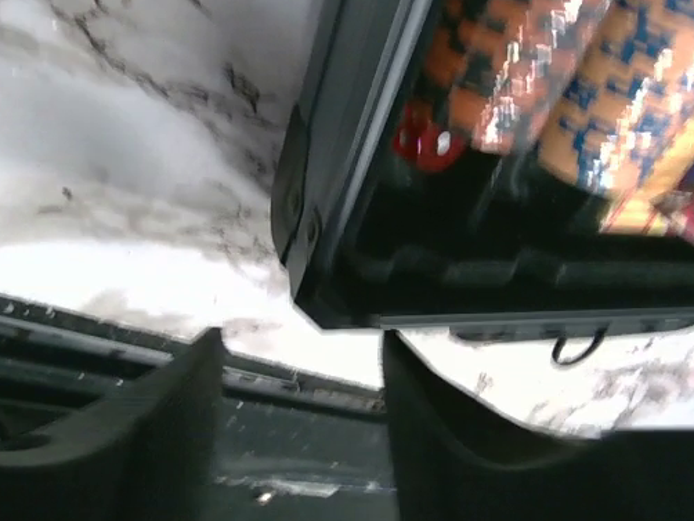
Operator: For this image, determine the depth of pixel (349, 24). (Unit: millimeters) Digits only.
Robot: 118
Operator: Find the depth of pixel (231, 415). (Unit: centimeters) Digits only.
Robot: 26.1
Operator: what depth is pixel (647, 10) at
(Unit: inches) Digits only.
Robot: 4.8
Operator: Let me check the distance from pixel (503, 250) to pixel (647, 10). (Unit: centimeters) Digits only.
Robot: 7.6
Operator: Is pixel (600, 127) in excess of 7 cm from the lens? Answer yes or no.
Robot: Yes.
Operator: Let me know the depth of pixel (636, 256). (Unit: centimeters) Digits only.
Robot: 19.8
